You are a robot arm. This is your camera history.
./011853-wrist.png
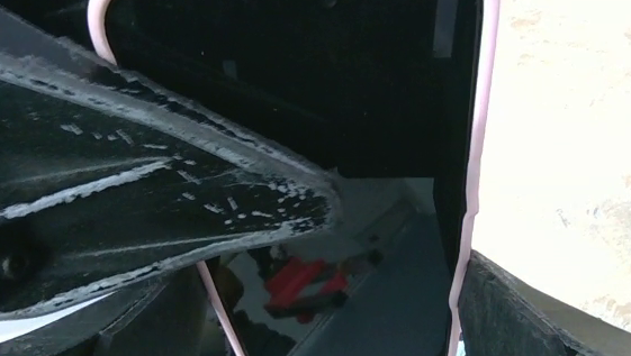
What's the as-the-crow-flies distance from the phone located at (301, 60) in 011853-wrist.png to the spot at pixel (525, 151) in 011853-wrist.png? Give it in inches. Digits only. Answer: 10.5
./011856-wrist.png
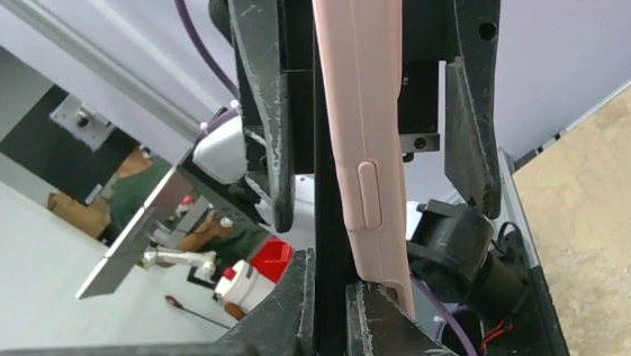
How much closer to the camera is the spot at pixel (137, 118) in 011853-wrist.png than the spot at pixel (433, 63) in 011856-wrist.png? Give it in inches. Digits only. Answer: 5.5
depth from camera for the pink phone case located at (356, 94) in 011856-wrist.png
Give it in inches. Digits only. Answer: 3.6
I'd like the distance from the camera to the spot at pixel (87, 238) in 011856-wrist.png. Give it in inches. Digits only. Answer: 116.5
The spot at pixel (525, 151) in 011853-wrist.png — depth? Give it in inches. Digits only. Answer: 12.4
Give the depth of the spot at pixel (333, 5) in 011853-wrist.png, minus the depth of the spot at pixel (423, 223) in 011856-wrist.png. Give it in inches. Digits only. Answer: -16.2
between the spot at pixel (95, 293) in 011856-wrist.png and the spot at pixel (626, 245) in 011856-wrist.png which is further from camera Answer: spot at pixel (95, 293) in 011856-wrist.png
